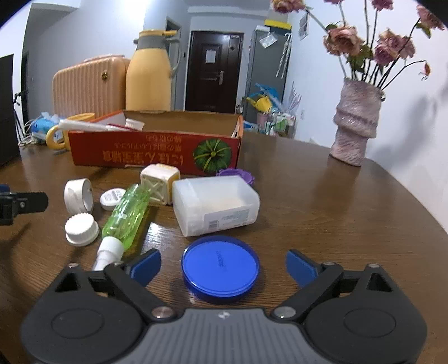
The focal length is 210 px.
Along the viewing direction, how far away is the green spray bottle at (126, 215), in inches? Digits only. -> 7.3
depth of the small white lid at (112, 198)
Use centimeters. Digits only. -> 24.0
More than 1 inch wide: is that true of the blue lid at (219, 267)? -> yep
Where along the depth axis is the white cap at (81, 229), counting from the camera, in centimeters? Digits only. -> 17.8
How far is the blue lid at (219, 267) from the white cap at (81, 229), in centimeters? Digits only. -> 14.8
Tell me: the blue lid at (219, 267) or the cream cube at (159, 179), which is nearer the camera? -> blue lid
